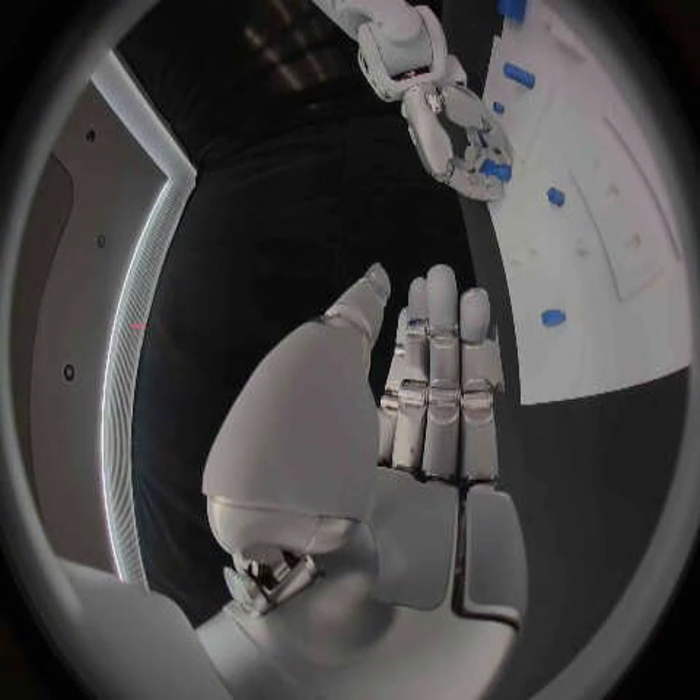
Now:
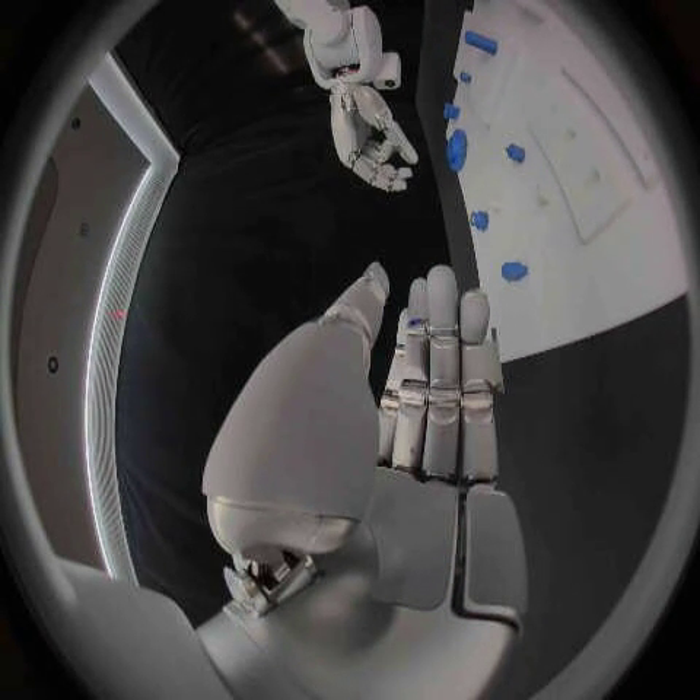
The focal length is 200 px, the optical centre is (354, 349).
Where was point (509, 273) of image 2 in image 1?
[548, 320]
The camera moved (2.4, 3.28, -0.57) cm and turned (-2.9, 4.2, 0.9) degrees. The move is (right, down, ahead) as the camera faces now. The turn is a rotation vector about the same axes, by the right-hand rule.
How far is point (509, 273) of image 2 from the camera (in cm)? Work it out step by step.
Match in image 1: (548, 320)
Lens distortion: too large to triangulate
Estimated depth ≈ 16.5 cm
